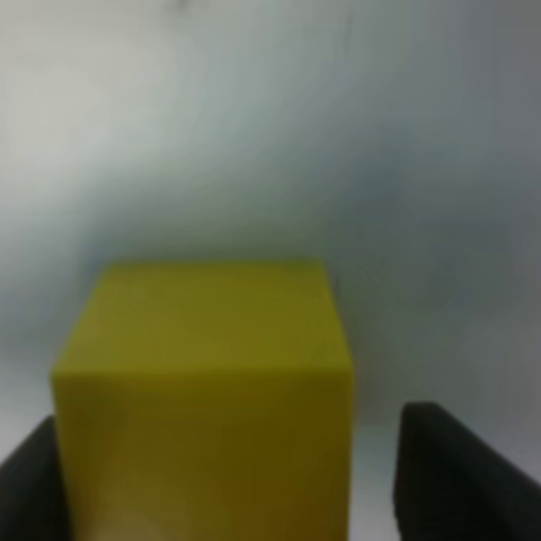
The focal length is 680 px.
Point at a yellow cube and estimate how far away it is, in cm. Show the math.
Location: (206, 371)
Edges: (55, 400), (353, 400)
Apparent size = 353 − 55 = 298 px
Physical size ≈ 4.1 cm
Distance = focal length × physical size / apparent size = 680 × 4.1 / 298 = 9.4 cm
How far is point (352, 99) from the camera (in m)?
0.11
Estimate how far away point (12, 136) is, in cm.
11.5
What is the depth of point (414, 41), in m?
0.11
